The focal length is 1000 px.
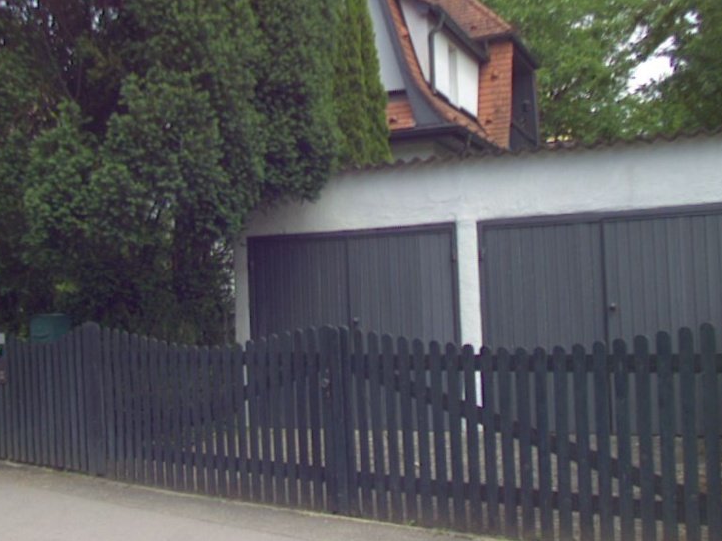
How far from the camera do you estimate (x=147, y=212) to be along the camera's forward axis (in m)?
8.22

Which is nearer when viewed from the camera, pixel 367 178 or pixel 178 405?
pixel 178 405

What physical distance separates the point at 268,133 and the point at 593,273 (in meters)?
3.42

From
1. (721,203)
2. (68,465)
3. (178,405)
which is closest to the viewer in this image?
(178,405)

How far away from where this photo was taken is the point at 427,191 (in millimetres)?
10479

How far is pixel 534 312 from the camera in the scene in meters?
10.1

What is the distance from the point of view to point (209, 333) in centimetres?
1042

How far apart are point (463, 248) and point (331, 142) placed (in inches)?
67.2

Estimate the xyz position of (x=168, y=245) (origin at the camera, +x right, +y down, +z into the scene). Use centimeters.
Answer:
(-173, -22, 879)

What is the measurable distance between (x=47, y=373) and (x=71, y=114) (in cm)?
266

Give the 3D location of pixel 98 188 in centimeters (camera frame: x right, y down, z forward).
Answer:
(-215, -65, 797)

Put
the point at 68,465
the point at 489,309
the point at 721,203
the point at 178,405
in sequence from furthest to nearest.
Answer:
1. the point at 489,309
2. the point at 721,203
3. the point at 68,465
4. the point at 178,405

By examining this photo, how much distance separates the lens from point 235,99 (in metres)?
8.52

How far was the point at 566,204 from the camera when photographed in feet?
32.8

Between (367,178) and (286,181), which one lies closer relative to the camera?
(286,181)

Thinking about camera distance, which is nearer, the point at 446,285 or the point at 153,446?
the point at 153,446

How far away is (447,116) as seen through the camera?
61.9 feet

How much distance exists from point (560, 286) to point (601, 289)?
377 millimetres

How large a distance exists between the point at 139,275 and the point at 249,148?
1.58 metres

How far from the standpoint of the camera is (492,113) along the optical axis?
23479 mm

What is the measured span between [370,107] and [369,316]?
678 cm

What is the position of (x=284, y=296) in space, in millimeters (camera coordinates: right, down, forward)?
(-860, 283, 10953)

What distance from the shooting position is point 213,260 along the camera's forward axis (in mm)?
10226
